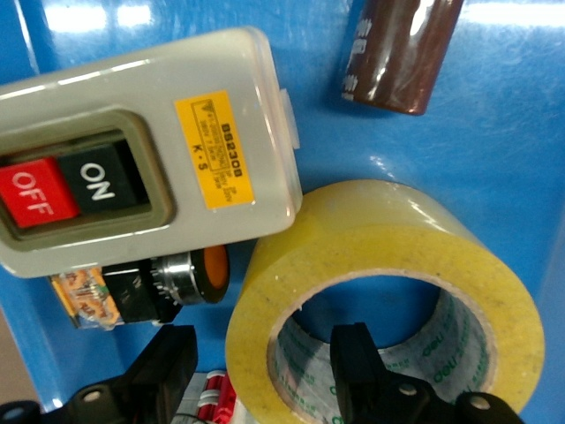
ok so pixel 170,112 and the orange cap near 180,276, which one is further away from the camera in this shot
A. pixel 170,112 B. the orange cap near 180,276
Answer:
B
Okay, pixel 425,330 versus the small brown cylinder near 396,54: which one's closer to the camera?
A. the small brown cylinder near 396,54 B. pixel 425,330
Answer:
A
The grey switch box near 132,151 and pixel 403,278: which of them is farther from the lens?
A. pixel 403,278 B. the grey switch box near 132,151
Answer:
A
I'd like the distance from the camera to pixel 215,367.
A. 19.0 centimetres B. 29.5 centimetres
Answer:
A
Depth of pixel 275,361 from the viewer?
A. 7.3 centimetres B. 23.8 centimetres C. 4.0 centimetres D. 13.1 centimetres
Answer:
D
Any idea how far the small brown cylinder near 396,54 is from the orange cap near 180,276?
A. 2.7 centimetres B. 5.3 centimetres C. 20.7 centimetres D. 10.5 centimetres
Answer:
D
